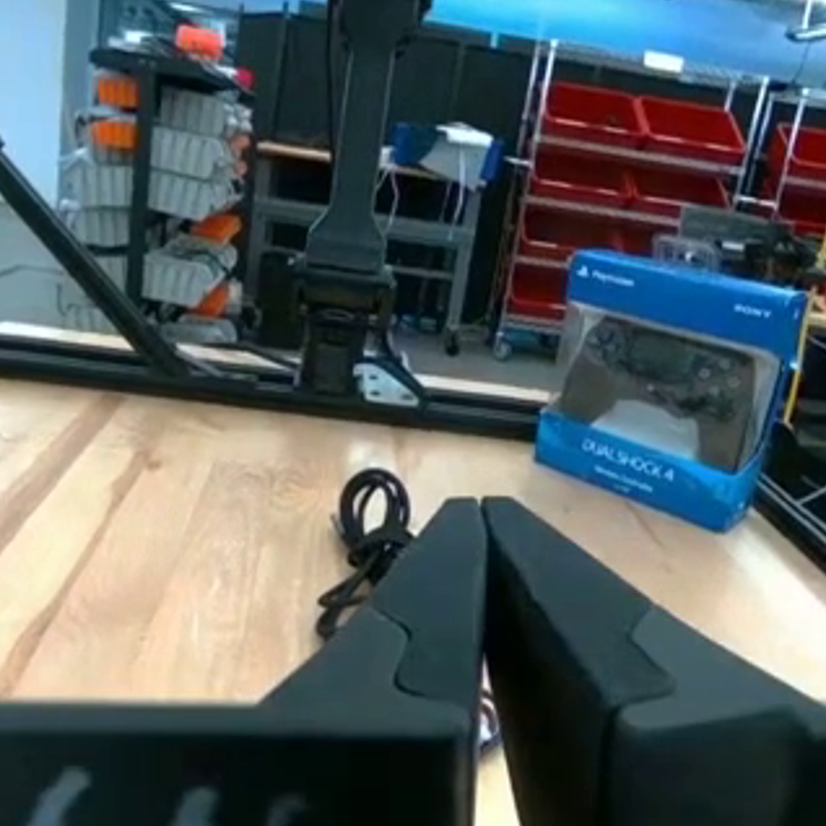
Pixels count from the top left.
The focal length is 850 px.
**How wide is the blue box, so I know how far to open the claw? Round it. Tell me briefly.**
Approximately 17 cm.

